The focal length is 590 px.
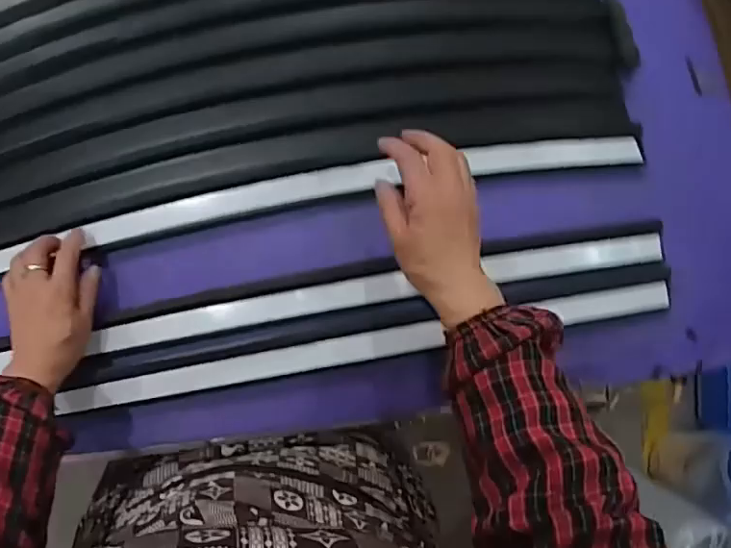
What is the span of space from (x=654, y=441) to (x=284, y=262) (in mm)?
1173

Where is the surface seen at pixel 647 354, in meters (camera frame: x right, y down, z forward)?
(0.280, 0.067, 0.534)

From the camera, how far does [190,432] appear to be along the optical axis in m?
0.503

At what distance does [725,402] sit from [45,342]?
4.424 ft

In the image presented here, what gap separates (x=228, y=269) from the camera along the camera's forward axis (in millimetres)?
499

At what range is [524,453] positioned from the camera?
33.6 cm

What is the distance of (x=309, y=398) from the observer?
508 mm

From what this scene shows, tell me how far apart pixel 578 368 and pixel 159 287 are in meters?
0.389

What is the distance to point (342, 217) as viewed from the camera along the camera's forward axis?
508 mm

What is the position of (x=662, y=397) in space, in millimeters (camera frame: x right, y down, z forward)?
(729, 263, 1285)

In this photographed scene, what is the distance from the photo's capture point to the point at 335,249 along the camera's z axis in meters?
0.502

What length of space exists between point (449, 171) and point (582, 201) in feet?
0.574

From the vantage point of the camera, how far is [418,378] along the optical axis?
516 mm

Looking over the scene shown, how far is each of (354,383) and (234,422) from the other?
0.112 meters

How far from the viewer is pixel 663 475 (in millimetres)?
1195

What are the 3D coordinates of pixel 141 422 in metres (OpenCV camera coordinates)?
(-0.202, 0.132, 0.496)

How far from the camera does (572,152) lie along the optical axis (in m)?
0.514

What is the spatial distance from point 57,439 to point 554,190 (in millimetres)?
462
